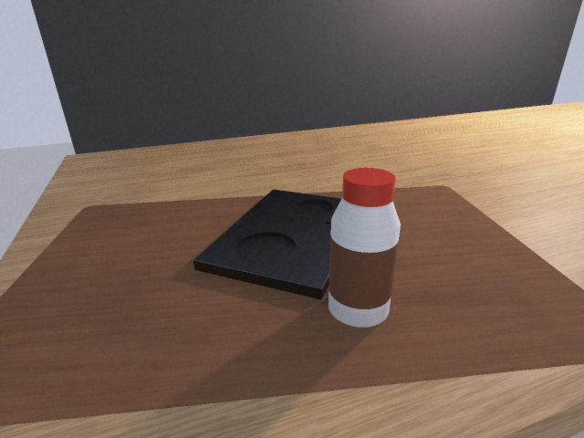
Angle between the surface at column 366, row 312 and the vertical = 1 degree
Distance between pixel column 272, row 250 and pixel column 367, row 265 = 11.4 cm
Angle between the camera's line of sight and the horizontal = 27 degrees
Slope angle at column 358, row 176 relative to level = 0 degrees
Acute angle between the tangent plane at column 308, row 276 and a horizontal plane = 0 degrees
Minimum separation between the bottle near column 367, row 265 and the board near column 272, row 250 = 0.5 cm
